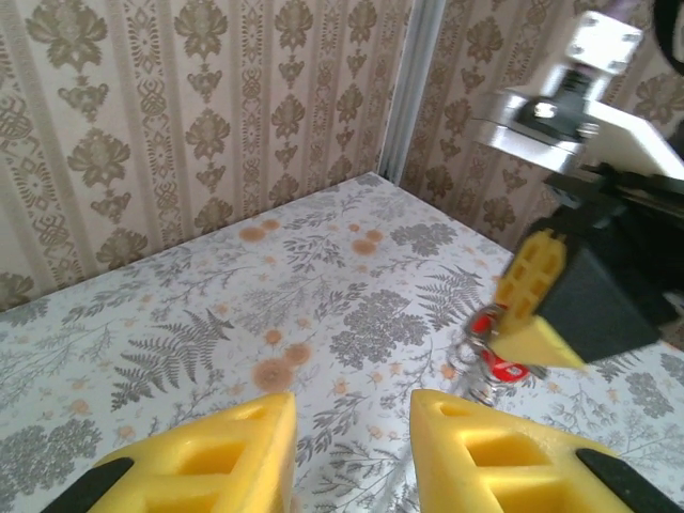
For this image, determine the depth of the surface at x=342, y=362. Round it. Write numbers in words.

fifty centimetres

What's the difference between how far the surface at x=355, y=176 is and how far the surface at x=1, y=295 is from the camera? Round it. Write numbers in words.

thirty-nine centimetres

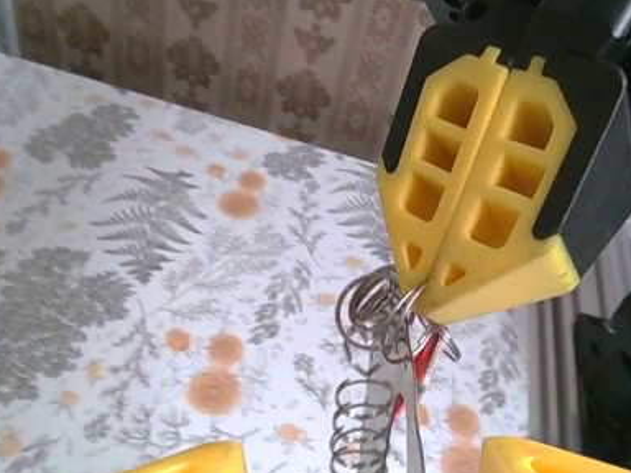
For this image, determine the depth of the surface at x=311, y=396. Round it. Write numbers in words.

fifty-one centimetres

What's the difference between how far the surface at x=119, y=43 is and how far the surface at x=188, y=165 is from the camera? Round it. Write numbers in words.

eleven centimetres

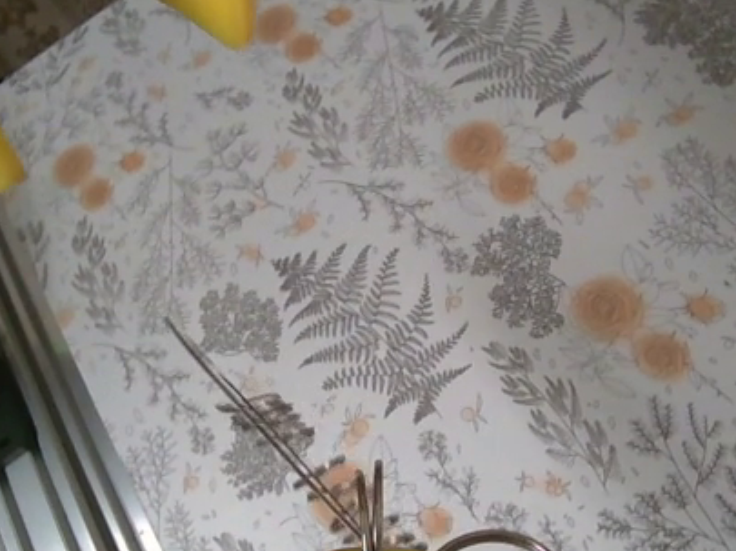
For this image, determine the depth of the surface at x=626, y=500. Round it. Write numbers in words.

thirty-eight centimetres

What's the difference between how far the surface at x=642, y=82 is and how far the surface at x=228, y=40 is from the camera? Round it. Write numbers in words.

thirty-eight centimetres

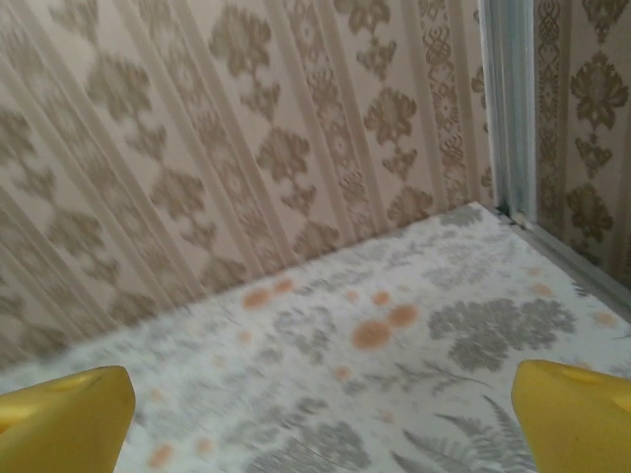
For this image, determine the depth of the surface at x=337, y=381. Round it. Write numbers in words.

thirty-seven centimetres

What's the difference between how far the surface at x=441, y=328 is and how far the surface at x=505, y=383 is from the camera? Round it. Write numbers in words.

seven centimetres

